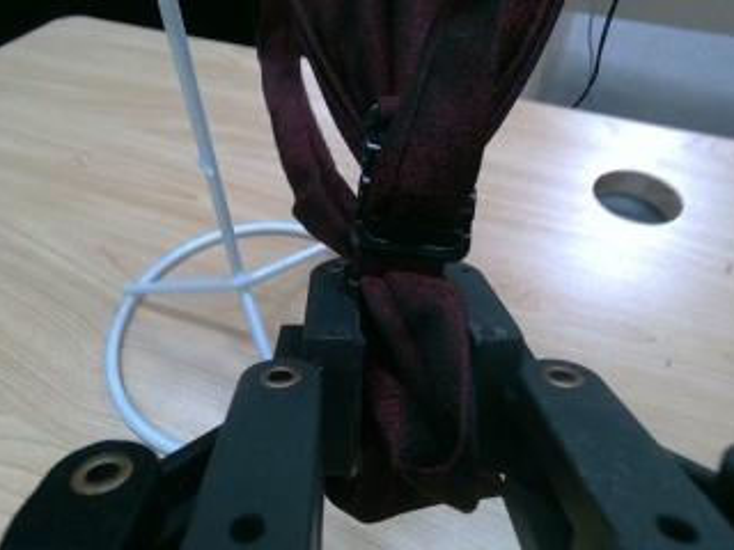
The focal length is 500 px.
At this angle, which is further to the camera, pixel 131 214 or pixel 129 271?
pixel 131 214

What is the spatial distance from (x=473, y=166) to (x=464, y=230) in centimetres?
1.2

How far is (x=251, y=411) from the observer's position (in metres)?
0.064

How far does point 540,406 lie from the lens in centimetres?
6.7

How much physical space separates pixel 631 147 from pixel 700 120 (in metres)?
1.526

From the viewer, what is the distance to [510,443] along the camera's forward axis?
78 mm

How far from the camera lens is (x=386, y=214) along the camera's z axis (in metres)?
0.088

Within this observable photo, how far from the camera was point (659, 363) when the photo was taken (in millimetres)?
226

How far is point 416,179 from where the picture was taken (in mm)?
83

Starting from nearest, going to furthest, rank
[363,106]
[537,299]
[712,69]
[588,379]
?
[588,379] < [363,106] < [537,299] < [712,69]

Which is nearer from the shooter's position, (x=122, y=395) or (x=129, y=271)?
(x=122, y=395)

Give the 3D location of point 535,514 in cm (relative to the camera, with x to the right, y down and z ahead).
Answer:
(2.3, 3.3, 6.8)

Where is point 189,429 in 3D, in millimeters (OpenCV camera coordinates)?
(-75, 65, 207)

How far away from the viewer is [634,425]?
0.062 m

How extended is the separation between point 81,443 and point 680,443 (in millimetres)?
244

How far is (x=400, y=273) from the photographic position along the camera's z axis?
9.0 centimetres

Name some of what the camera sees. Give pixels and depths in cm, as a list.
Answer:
- bunched dark red strap [407,173]: 8.3 cm
- small black buckle [416,234]: 8.9 cm

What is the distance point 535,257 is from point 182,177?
0.221 metres
